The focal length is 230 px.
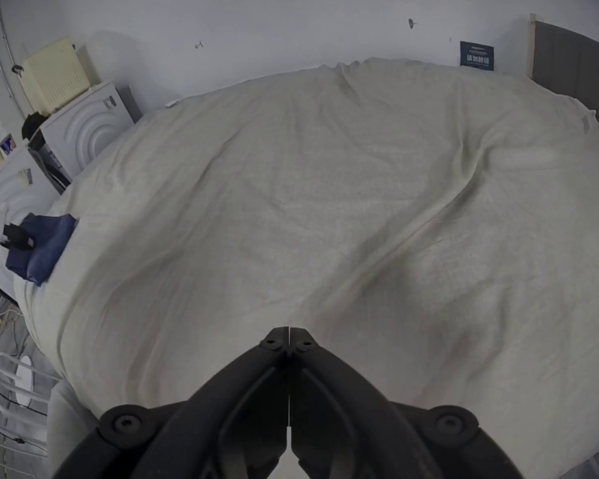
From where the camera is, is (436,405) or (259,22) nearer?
(436,405)

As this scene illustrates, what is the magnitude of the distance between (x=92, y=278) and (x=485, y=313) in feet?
1.633

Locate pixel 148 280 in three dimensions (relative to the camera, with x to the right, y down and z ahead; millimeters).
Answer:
(-186, 53, 246)

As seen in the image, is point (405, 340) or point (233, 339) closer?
point (405, 340)

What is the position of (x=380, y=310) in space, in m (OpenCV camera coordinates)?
(0.068, 0.059, 0.183)

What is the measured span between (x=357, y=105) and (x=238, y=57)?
0.827 meters

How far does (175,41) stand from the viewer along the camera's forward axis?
2.561 feet

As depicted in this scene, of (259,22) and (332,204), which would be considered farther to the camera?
(259,22)

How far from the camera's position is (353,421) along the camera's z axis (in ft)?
0.154

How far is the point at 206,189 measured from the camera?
1.088ft

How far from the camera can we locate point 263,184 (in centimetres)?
31.0

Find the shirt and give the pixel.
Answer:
(44, 248)

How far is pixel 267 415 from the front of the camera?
66 millimetres

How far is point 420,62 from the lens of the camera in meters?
0.638

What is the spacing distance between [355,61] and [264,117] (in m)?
0.556

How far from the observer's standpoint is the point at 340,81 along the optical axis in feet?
1.819

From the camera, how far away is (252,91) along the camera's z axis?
67.5cm

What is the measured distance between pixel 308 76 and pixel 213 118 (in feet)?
1.200
